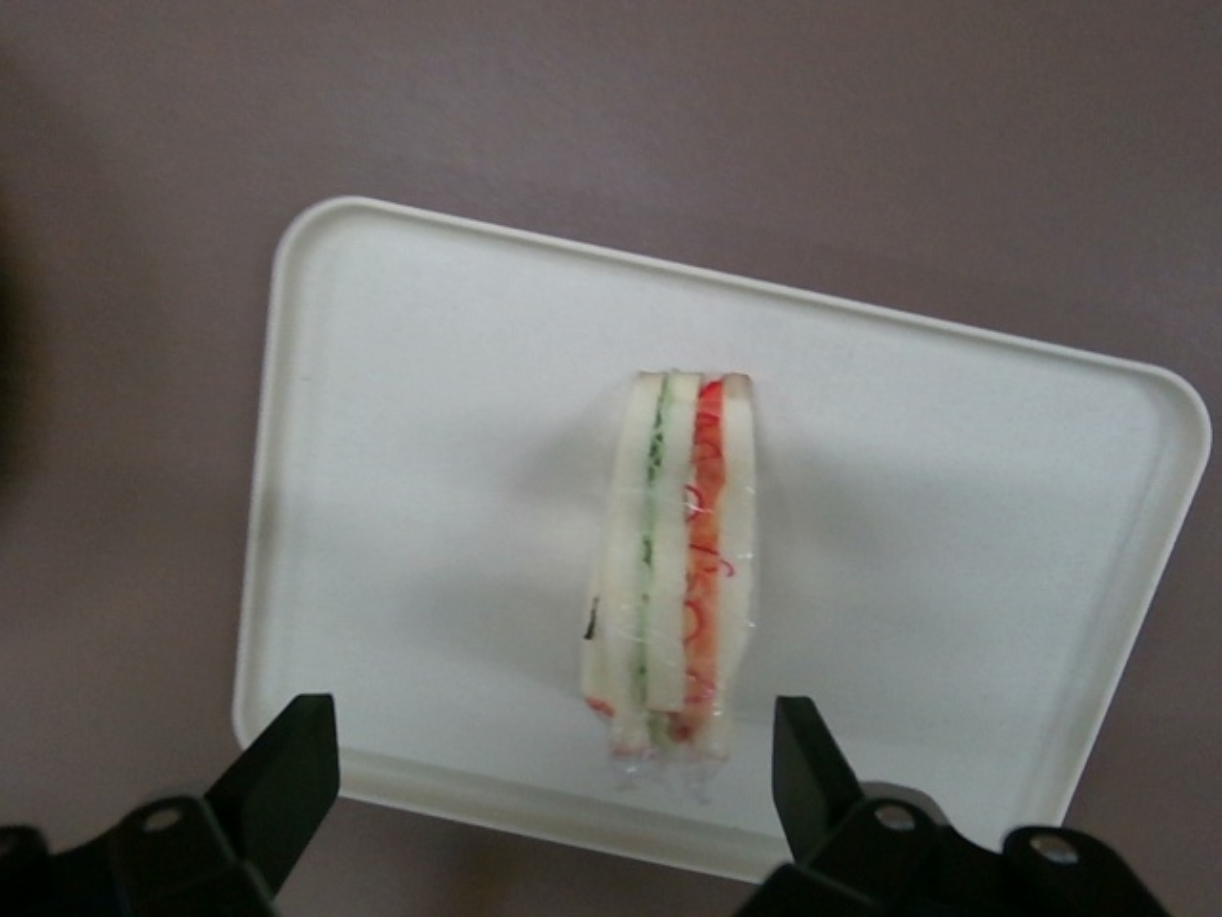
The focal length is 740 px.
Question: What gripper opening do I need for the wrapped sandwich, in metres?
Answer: 0.056 m

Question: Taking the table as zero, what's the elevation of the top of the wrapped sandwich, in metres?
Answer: 0.075 m

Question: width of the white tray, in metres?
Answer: 0.267 m

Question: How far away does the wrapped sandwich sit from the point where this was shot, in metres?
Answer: 0.252 m

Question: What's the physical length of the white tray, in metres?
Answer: 0.381 m

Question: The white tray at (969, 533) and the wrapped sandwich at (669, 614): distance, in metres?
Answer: 0.144 m

